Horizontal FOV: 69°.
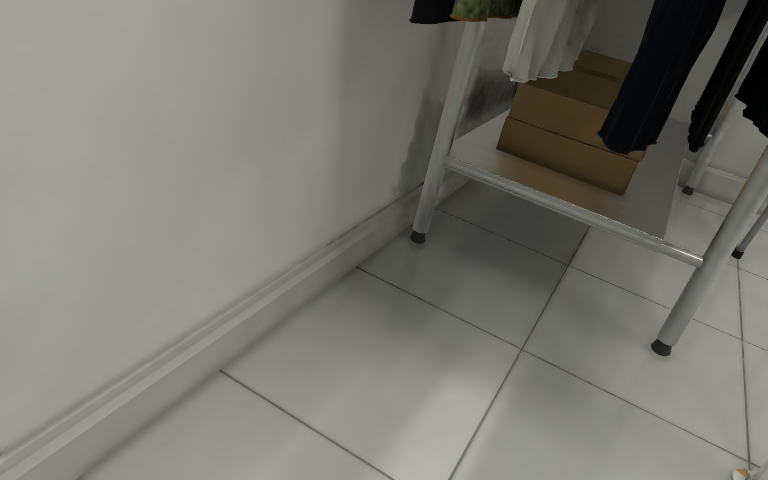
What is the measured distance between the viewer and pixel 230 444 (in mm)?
760

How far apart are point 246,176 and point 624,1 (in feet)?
5.791

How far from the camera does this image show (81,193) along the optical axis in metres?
0.534

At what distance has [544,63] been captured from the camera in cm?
72.6

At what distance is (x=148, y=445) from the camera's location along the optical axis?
734mm

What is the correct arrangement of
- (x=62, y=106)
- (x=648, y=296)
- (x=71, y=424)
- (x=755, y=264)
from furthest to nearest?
(x=755, y=264) → (x=648, y=296) → (x=71, y=424) → (x=62, y=106)

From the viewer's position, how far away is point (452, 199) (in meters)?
1.582

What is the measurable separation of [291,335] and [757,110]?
0.737 metres

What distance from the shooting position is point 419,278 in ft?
3.943

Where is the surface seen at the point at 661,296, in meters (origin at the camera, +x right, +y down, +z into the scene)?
(0.666, 0.136, 1.347)

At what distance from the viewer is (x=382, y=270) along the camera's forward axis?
1199 millimetres

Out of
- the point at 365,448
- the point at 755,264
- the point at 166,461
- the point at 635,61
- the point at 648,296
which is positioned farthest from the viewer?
the point at 755,264

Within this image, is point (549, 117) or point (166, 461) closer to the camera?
point (166, 461)

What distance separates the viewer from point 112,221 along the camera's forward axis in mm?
581

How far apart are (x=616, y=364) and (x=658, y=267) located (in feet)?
1.664

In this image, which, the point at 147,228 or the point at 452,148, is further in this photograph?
the point at 452,148

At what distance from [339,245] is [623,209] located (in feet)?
1.922

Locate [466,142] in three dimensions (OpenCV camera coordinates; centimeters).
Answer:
(19.3, -22.8, 131.2)

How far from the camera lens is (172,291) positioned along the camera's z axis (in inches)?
28.05

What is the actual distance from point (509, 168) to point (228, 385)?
73.5 cm

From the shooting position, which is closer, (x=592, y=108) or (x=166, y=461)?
(x=166, y=461)

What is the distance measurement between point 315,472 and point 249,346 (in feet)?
0.837

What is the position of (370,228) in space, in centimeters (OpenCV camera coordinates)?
(-2.9, -2.4, 118.6)
